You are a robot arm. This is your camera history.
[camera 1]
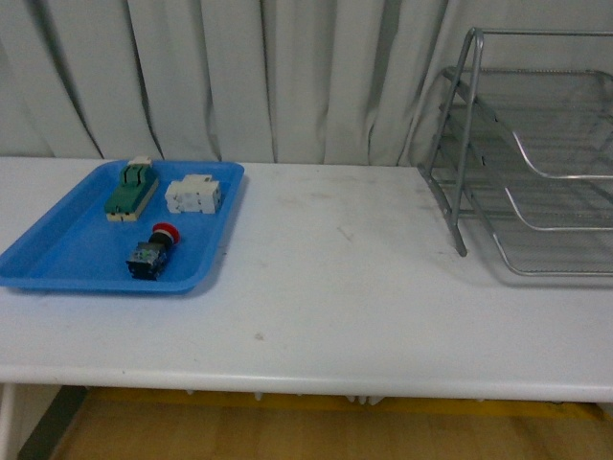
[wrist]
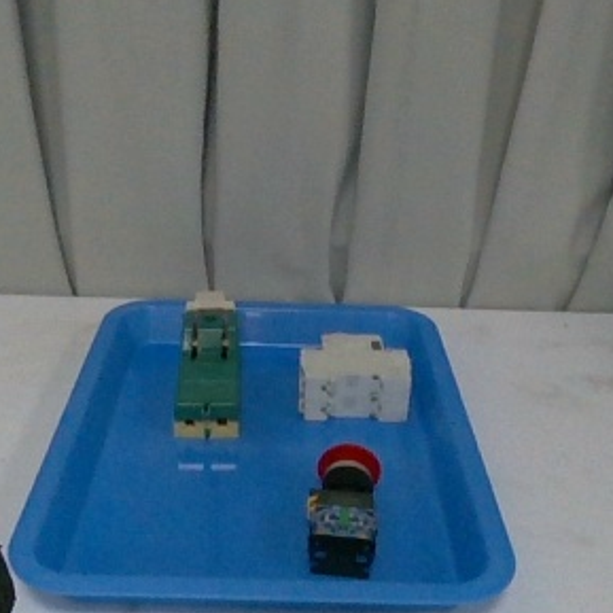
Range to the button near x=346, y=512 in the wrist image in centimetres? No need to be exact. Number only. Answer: 46
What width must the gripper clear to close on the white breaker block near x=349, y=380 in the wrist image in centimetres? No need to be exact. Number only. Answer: 7
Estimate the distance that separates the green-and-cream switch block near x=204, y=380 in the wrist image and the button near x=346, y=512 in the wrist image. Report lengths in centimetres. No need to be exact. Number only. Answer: 16
